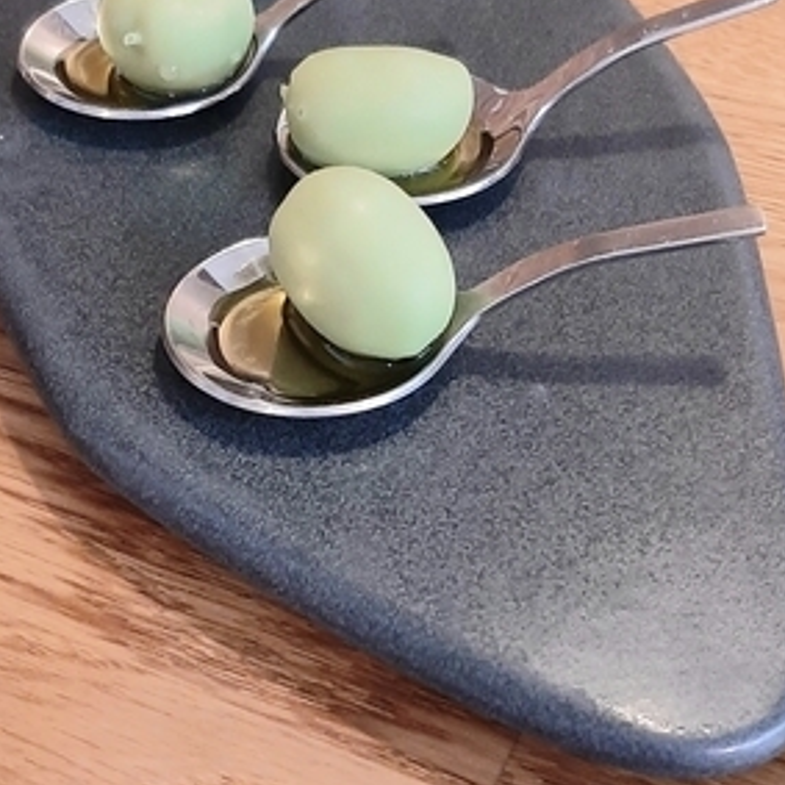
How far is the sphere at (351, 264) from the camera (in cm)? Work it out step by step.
Edge pixels: (359, 167), (359, 358)
Real size across the view ≈ 2.8 cm
Size in the image = 358 - 167 = 191 px
Focal length ≈ 1600 px
Distance from the camera = focal length * real size / size in the image = 1600 * 2.8 / 191 = 23.5 cm
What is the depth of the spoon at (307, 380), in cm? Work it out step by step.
Edge pixels: (181, 279), (757, 237)
Real size across the view ≈ 8.7 cm
Size in the image = sqrt((757 - 181)^2 + (279 - 237)^2) = 578 px
Distance from the camera = focal length * real size / size in the image = 1600 * 8.7 / 578 = 24.1 cm
